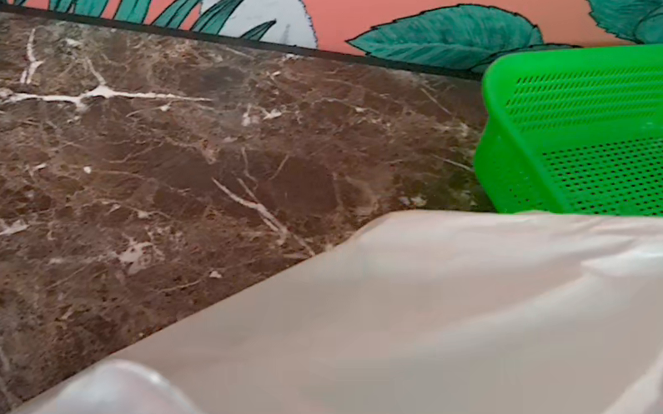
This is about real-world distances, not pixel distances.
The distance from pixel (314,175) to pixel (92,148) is 198 millimeters.
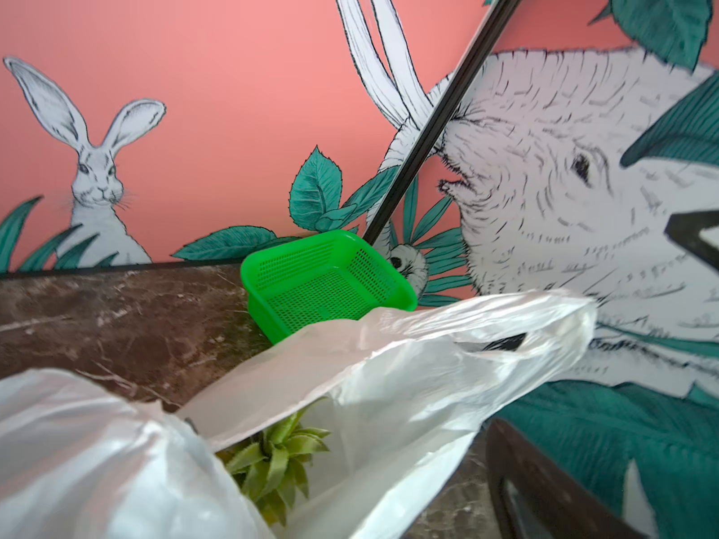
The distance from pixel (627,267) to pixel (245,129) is 703 millimeters.
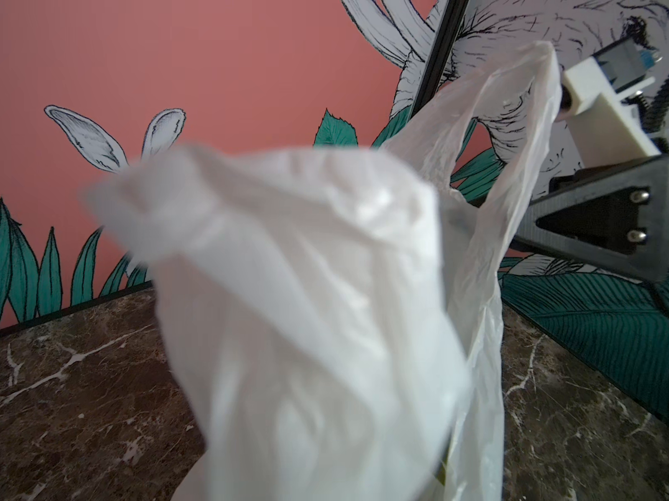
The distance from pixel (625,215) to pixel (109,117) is 539 millimeters.
